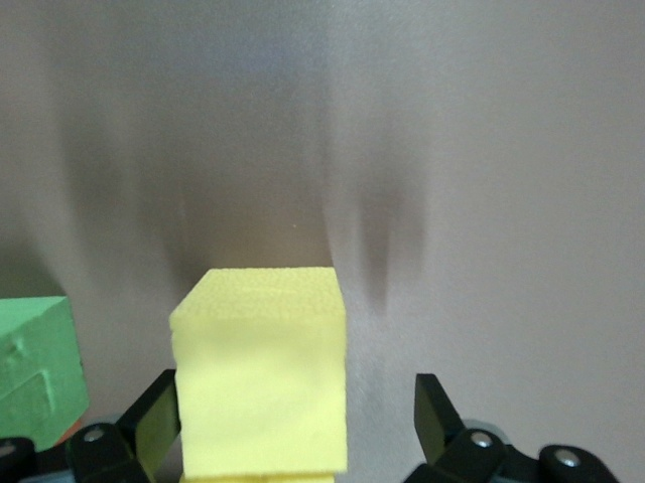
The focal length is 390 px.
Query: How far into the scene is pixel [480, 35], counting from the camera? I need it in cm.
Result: 16.8 cm
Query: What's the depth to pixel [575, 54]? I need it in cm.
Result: 17.2 cm
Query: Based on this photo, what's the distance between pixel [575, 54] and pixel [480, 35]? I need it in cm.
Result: 4.5 cm
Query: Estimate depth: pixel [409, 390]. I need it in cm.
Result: 20.6 cm
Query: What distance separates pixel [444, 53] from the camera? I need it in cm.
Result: 16.9 cm
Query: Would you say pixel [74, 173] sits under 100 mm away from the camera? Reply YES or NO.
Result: NO
